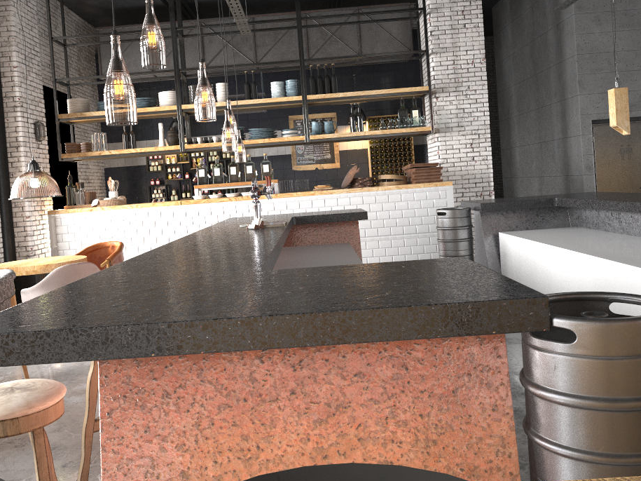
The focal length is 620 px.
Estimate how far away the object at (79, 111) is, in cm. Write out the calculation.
Edges: (68, 113), (90, 110)
Actual size ≈ 33.7 cm
Size in the image = √((90 - 68)² + (113 - 110)²) = 22 px
Depth = focal length · actual size / size in the image = 620 · 33.7 / 22 = 949.7 cm
